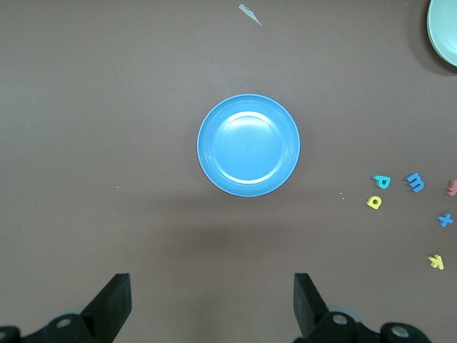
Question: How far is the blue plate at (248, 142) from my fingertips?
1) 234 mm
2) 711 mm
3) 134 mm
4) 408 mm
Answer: 4)

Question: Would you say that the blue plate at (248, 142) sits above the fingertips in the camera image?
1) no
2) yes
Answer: 2)

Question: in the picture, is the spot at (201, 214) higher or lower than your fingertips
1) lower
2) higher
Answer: 2)

